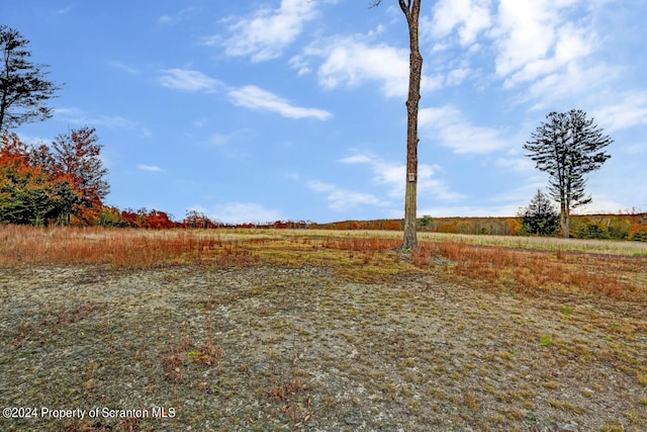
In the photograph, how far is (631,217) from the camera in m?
40.3

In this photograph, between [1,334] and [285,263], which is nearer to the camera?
[1,334]

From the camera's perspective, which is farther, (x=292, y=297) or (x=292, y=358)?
(x=292, y=297)

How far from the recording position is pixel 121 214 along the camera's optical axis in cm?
3155

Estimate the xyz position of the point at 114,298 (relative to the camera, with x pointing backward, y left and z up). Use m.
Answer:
(-6.62, 3.91, -1.55)

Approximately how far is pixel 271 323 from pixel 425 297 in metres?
3.31

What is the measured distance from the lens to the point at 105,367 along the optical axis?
4.07 meters

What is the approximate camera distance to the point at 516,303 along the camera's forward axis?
7.32 m

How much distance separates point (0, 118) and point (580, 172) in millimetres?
51064

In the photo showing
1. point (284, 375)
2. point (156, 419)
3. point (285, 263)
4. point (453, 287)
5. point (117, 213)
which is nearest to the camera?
point (156, 419)

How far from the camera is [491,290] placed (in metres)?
8.12

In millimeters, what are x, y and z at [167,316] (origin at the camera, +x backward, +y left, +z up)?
(-5645, 2496, -1600)

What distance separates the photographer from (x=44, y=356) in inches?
175

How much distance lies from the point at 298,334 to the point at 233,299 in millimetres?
1963

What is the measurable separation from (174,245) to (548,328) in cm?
1096

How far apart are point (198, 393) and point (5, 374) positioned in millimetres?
2451

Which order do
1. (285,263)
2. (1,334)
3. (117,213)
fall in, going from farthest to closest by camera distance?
(117,213)
(285,263)
(1,334)

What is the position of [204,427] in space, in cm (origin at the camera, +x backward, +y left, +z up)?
(-307, 103, -184)

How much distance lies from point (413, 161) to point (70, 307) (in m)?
10.4

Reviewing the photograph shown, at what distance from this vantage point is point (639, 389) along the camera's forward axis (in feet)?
14.2

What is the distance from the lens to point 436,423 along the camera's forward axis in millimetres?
3248

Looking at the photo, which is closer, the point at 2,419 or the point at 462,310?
the point at 2,419

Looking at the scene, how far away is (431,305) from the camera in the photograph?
6.63 metres
